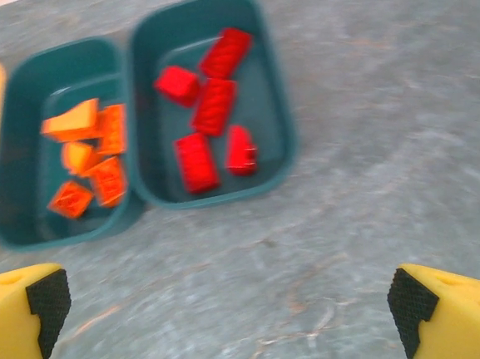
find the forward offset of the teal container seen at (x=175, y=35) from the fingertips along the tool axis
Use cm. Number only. 37
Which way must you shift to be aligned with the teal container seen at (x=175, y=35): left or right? left
